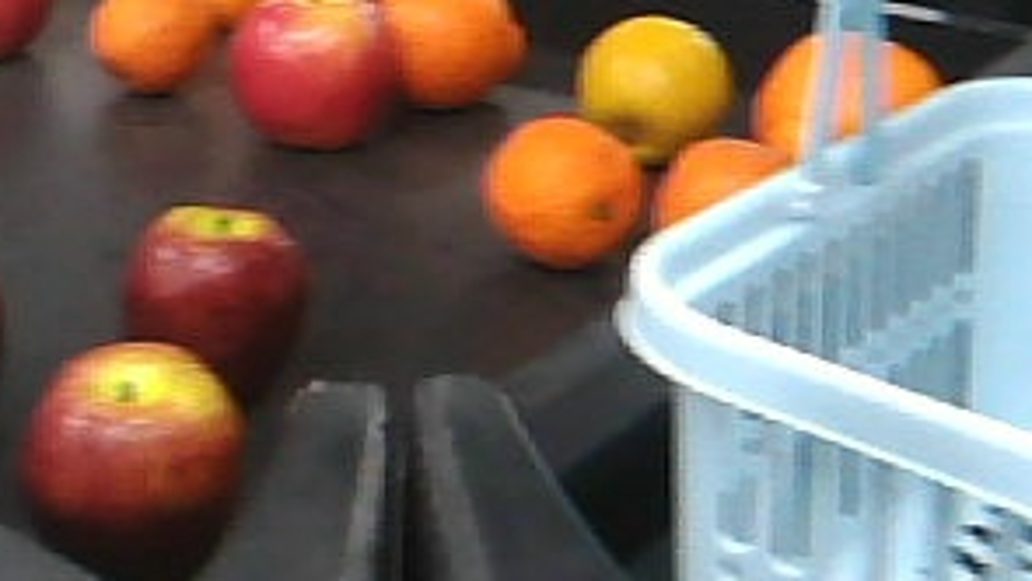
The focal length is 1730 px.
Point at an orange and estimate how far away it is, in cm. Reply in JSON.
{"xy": [561, 183], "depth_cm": 82.1}
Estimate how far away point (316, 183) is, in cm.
96.7
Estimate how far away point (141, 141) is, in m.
1.028
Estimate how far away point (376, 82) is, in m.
1.000
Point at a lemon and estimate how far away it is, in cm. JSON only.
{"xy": [655, 82], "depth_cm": 95.1}
